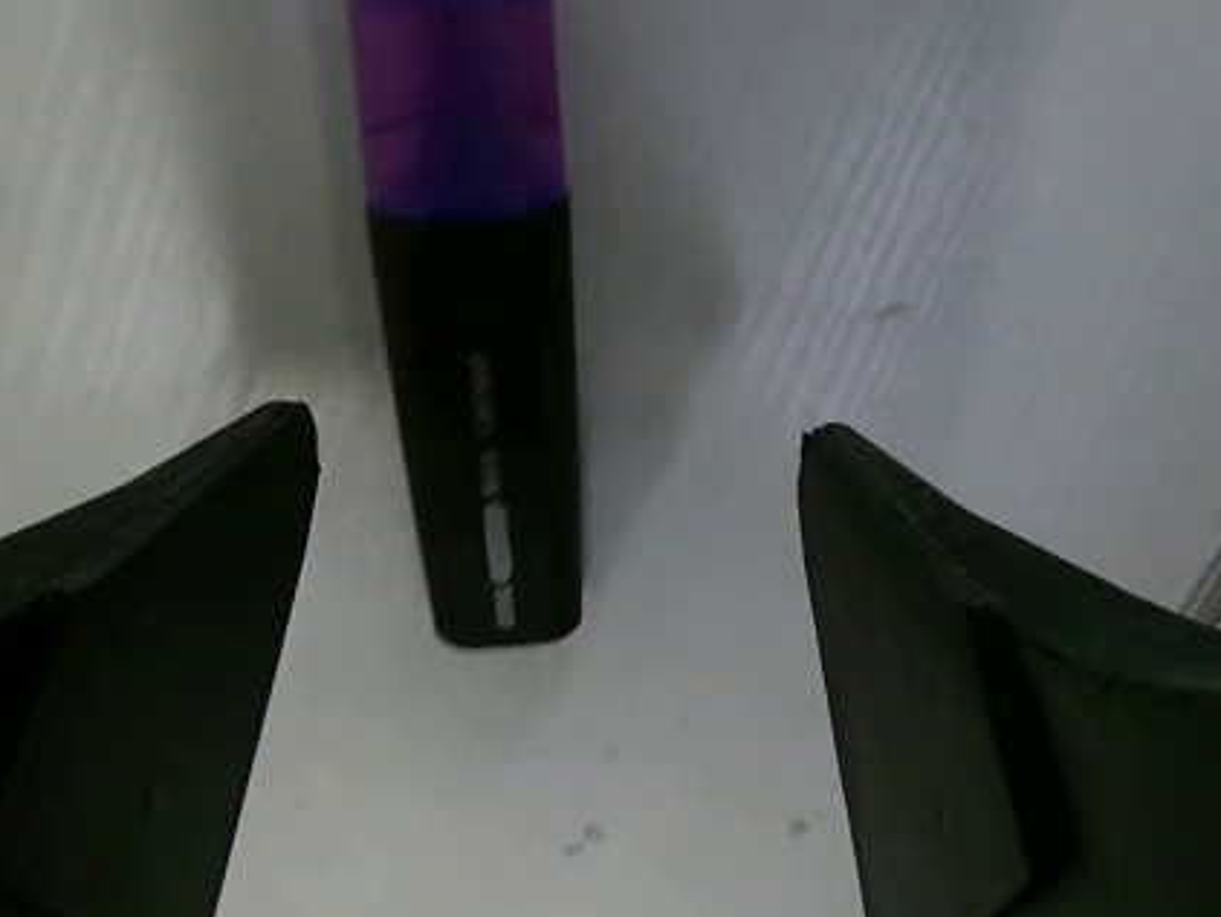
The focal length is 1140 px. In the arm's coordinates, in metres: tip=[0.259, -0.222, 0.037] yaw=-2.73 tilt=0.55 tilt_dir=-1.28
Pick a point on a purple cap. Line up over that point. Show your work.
Purple cap: at (452, 24)
Going straight down, the gripper lands at: (547, 404)
Gap right in the image ≈ -0.011 m
Gap up in the image ≈ 0.053 m
Image right, in the arm's axes = (cos(yaw), sin(yaw)) = (cos(-2.73), sin(-2.73)) = (-0.916, -0.400)
Image up, in the arm's axes = (-sin(yaw), cos(yaw)) = (0.400, -0.916)
Move = gap right × image right + gap up × image up = -0.011 × (-0.916, -0.400) + 0.053 × (0.400, -0.916) = (0.031, -0.044) m
Target = tip + move = (0.259, -0.222) + (0.031, -0.044) = (0.290, -0.266) m
Distance to move = √(0.031² + (-0.044)²) = 0.054 m
Lined up already (within 0.02 m)? 0.054 ≥ 0.02, so no
